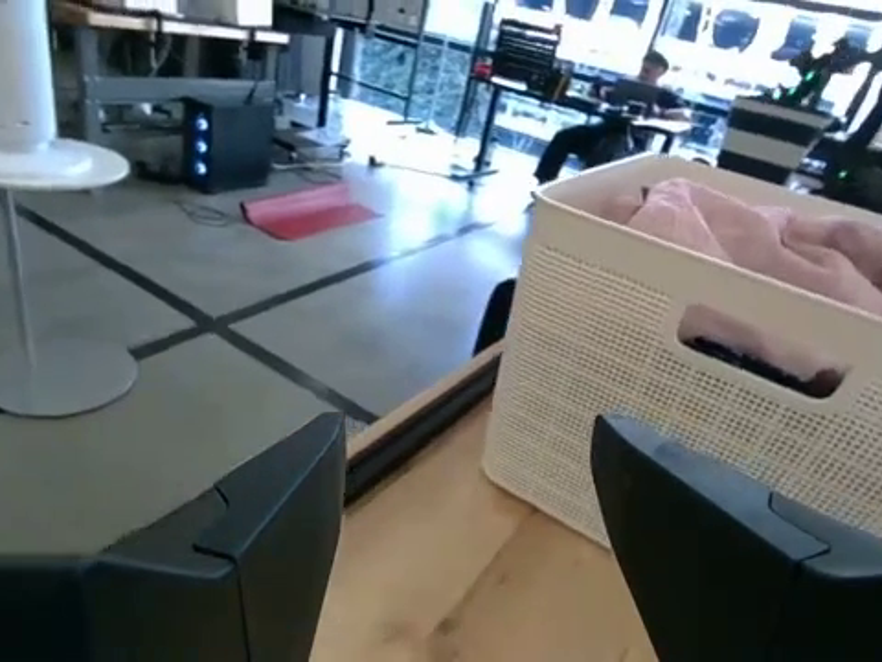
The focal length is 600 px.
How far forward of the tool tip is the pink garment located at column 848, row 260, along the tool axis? 0.308 meters
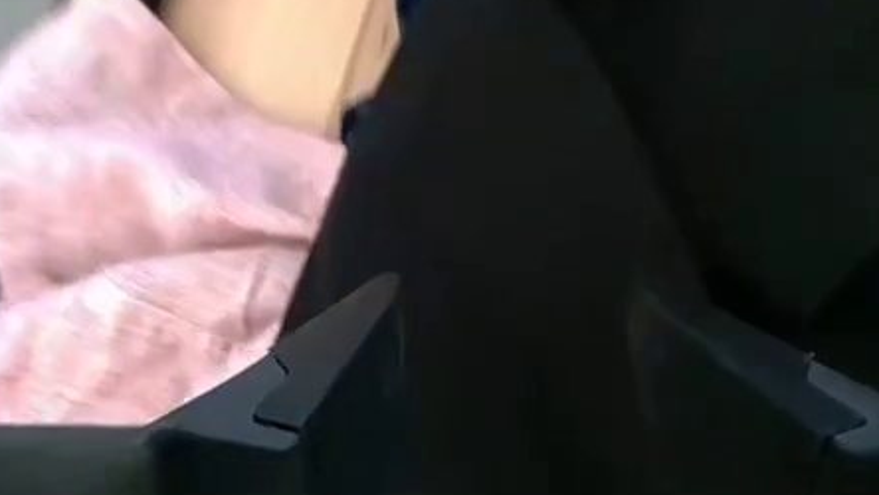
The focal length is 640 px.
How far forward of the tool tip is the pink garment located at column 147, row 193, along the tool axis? 0.117 meters
